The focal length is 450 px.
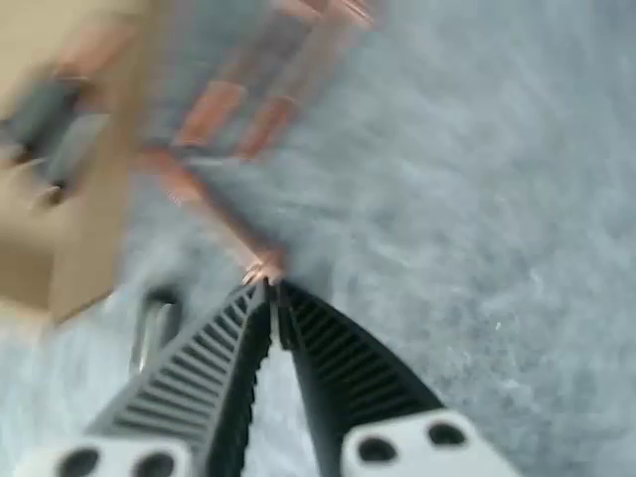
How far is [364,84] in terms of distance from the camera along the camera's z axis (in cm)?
16.3

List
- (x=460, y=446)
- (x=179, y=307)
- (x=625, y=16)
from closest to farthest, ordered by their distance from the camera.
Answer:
1. (x=460, y=446)
2. (x=625, y=16)
3. (x=179, y=307)

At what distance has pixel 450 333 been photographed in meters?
0.18

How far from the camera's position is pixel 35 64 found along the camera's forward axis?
20.4cm

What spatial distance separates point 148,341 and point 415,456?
0.538 ft

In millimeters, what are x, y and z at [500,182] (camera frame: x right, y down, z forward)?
(66, -22, 162)

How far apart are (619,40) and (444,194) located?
0.239 ft

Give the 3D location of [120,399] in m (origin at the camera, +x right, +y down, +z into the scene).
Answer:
(-0.038, 0.030, 0.087)

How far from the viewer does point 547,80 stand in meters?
0.15

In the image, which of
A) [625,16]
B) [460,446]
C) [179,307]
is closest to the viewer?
[460,446]

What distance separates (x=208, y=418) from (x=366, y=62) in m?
0.13

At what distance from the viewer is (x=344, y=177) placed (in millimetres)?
173

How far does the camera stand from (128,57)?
0.17 meters

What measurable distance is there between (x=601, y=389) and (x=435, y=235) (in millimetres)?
88

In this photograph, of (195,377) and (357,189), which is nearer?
(195,377)

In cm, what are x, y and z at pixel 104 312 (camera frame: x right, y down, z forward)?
(-10.5, 3.5, 22.2)

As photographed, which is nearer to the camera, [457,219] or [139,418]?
[139,418]

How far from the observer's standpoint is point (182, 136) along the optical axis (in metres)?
0.18

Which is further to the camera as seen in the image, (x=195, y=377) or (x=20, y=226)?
(x=20, y=226)

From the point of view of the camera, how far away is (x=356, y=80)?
0.537 ft

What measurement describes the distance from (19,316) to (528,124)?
0.719 feet

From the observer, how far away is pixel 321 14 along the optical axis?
16.0cm

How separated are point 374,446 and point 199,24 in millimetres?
161
